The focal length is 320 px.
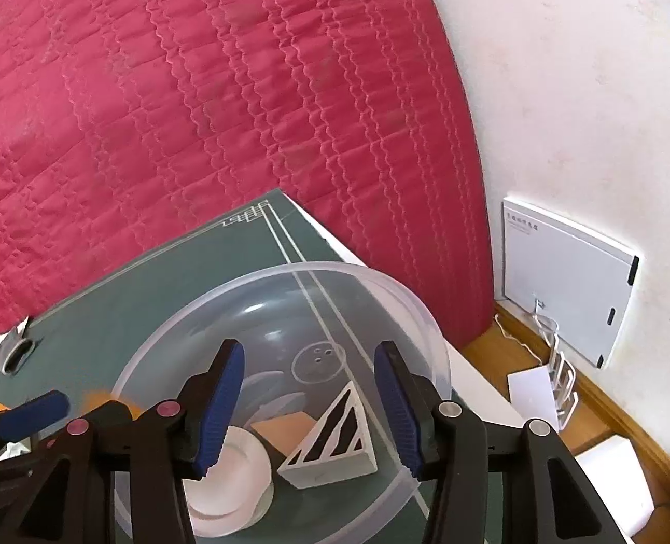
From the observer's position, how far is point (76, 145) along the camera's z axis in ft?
1.328

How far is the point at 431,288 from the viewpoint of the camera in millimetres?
805

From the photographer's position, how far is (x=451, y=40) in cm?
57.3

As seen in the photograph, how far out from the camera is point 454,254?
79.3 cm

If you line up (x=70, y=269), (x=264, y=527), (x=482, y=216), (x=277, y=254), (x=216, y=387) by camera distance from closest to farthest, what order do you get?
1. (x=216, y=387)
2. (x=264, y=527)
3. (x=277, y=254)
4. (x=70, y=269)
5. (x=482, y=216)

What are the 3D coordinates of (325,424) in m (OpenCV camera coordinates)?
(-0.003, 0.070, 0.136)

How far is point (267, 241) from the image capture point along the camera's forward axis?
392 mm

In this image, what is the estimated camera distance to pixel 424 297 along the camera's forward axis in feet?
2.647

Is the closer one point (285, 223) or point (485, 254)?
point (285, 223)

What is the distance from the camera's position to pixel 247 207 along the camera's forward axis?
0.539 m

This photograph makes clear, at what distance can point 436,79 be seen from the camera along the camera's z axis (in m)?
0.591

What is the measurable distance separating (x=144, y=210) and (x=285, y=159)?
0.923ft

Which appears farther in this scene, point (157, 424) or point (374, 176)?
point (374, 176)

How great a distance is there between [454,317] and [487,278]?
6.16 inches

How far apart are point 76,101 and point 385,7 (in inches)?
24.96

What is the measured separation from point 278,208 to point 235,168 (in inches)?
5.61

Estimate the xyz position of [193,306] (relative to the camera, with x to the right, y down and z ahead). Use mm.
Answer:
(-117, 30, 247)

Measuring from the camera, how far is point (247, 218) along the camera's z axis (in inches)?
19.15

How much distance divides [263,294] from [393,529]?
0.660 ft

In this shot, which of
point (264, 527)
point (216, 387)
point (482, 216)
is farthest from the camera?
point (482, 216)

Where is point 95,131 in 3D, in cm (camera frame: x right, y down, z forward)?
(-42.1, -25.1, 41.0)

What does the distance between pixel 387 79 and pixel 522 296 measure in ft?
2.187

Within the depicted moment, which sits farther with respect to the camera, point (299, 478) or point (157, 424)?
point (299, 478)
